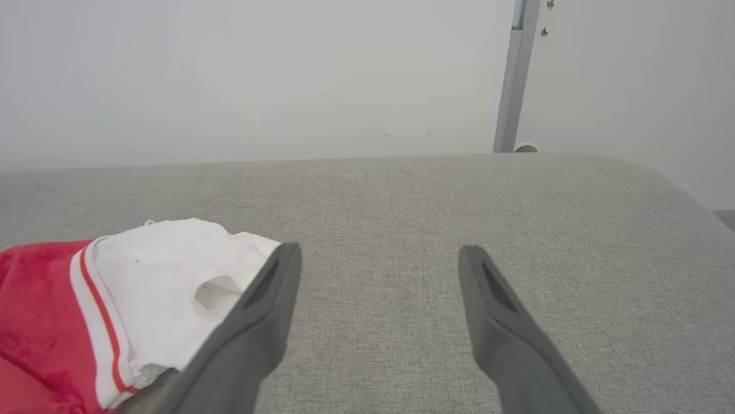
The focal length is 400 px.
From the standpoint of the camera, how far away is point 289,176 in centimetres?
39.5

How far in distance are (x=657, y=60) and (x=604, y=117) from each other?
111 millimetres

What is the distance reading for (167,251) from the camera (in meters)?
0.255

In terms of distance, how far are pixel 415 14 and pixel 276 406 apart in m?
0.460

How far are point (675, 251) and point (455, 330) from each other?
196mm

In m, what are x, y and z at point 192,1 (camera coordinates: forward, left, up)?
(0.476, 0.213, 0.251)

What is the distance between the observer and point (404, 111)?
57.1 centimetres

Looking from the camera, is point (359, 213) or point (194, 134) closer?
point (359, 213)

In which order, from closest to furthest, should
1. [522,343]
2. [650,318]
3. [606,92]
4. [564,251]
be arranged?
1. [522,343]
2. [650,318]
3. [564,251]
4. [606,92]

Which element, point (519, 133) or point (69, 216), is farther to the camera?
point (519, 133)

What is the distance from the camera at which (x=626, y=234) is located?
317mm

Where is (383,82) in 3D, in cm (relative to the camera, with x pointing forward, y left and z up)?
(54.5, -2.3, 17.2)

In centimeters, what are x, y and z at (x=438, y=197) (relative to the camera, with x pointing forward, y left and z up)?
(35.7, -6.3, 0.9)

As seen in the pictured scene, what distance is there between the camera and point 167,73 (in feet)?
1.727

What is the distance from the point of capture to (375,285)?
0.891 feet

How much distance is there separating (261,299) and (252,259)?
17.3 cm

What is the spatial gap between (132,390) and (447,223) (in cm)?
23.3

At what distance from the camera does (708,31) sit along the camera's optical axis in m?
0.568

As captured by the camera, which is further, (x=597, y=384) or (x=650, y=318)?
(x=650, y=318)

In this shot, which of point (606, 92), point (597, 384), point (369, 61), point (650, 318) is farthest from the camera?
point (606, 92)

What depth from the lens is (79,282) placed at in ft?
0.778

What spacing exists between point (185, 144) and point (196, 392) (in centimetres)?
58.4

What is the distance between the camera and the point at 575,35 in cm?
57.2
